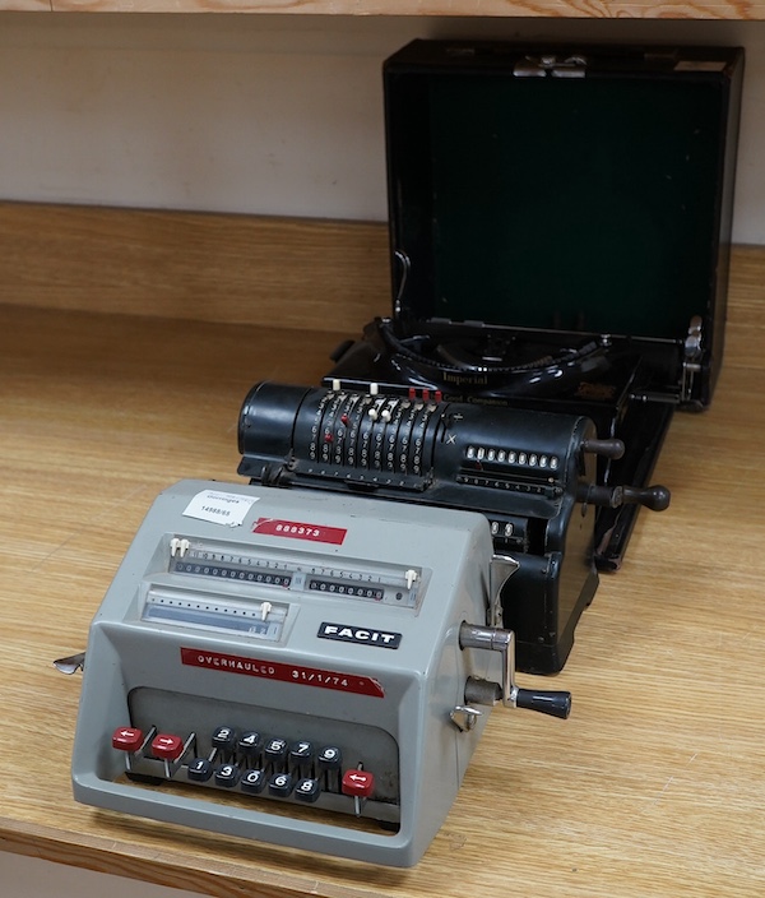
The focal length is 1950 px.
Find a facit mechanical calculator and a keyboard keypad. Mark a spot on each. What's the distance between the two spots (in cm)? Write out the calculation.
Facit mechanical calculator: at (297, 669), depth ~ 116.8 cm
Keyboard keypad: at (249, 763), depth ~ 120.6 cm
Difference in the image plane ~ 7.0 cm
Depth difference = 120.6 - 116.8 = 3.8 cm
Total distance = sqrt(difference in the image plane**2 + depth difference**2) = sqrt(7.0**2 + 3.8**2) = 8.0 cm
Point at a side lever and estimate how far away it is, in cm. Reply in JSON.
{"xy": [508, 676], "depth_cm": 121.2}
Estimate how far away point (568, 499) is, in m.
1.288
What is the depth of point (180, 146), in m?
1.801
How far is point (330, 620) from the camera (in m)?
1.178
